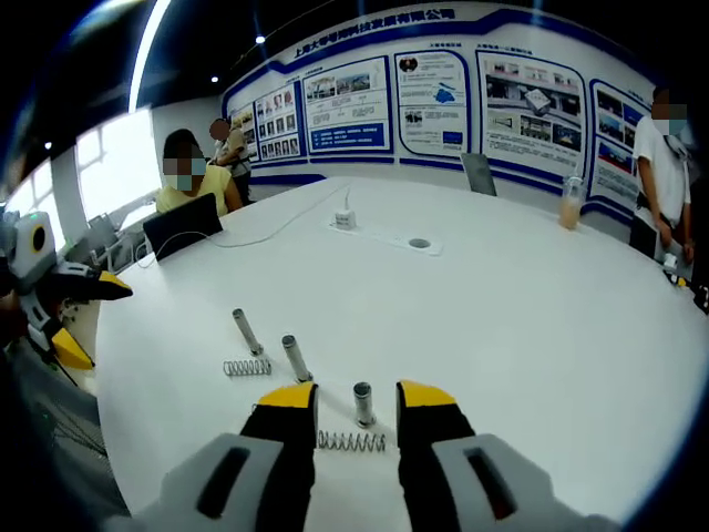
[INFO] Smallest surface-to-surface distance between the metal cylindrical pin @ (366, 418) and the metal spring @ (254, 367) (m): 0.103
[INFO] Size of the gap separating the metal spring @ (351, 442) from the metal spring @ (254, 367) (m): 0.086
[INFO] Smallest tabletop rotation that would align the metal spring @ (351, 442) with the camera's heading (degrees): 84
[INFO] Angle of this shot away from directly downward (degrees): 59
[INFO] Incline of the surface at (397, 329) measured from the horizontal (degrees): 0
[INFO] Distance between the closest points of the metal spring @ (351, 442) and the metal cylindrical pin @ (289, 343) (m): 0.052
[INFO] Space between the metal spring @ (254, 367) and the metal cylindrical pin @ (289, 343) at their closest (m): 0.035
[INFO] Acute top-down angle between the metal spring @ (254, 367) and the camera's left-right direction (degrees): 7
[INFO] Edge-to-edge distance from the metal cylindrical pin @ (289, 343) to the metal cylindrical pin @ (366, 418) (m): 0.060
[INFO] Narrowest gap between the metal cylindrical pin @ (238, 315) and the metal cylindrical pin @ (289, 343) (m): 0.057
